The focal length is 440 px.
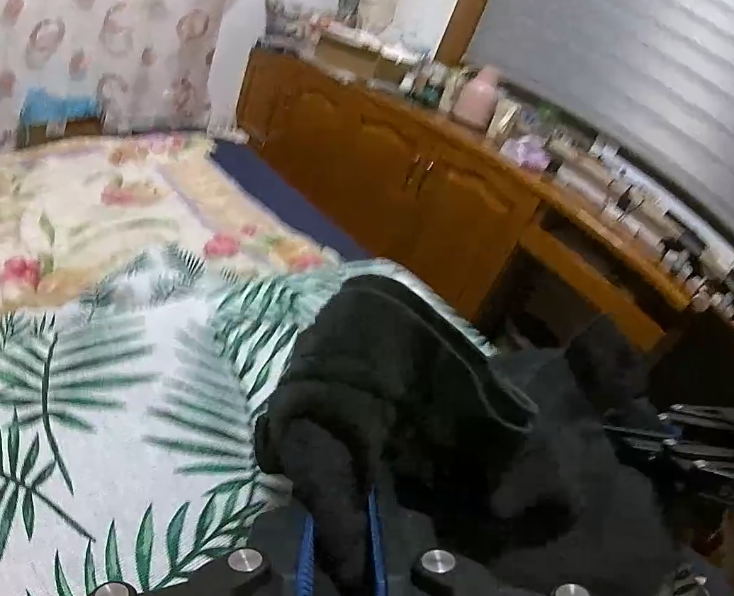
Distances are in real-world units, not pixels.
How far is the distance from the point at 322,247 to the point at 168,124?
4.305ft

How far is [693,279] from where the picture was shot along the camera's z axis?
1105 mm

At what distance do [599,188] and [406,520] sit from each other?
1592 millimetres

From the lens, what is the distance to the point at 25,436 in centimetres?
15.0

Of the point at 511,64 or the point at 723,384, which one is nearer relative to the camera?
the point at 723,384

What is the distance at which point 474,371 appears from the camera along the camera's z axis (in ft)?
0.394

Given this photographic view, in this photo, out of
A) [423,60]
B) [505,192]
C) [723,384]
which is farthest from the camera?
[423,60]

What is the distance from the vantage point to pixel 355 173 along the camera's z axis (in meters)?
1.565

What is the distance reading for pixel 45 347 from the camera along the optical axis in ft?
0.630

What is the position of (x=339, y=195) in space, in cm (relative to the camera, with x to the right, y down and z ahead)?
(-9.9, -39.2, 164.0)

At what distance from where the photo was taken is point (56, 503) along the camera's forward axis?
0.443 ft

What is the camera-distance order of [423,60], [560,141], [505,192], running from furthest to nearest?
[423,60], [560,141], [505,192]

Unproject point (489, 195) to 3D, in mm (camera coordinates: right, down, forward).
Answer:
(360, -313, 1256)

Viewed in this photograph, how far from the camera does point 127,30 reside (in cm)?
134.7

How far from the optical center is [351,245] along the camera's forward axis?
98.3 cm

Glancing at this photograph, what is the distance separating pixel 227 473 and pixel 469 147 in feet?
4.168

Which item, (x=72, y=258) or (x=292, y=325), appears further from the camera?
(x=72, y=258)

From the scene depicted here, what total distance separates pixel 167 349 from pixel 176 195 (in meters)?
0.807

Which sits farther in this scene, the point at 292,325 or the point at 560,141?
the point at 560,141

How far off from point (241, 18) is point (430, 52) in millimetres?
852

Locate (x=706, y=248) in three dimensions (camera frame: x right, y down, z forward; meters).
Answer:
(1.135, -0.222, 1.155)

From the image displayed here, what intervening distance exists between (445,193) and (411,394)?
1.302m

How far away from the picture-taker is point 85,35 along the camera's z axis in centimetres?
124.0
